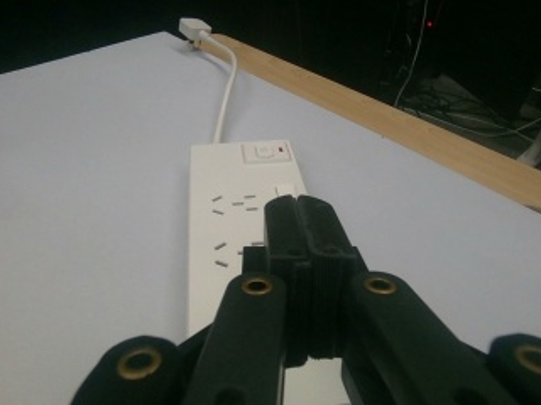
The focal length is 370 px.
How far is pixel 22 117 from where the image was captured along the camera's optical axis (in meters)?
0.375

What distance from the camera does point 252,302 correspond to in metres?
0.067

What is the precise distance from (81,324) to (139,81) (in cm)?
33.1

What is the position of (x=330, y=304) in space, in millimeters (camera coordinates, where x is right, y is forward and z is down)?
(13, 78, 22)

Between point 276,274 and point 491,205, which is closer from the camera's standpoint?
point 276,274

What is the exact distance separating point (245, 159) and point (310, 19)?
57.17 inches

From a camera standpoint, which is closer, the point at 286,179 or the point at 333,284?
the point at 333,284

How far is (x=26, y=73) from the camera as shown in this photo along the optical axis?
0.454 metres

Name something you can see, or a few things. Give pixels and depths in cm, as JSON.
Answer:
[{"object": "power strip", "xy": [235, 235], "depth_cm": 23.8}]

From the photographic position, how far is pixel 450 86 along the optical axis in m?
2.060

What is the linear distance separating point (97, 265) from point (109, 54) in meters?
0.383

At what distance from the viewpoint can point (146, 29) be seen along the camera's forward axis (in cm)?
60.5

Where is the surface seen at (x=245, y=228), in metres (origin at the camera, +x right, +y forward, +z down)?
(-0.016, 0.242, 0.017)

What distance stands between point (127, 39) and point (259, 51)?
8.41 inches

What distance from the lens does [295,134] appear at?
14.81 inches

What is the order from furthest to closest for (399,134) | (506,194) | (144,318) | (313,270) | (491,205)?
(399,134)
(506,194)
(491,205)
(144,318)
(313,270)

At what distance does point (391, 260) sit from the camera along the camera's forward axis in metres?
0.260

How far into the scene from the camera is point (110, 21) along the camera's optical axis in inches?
21.91
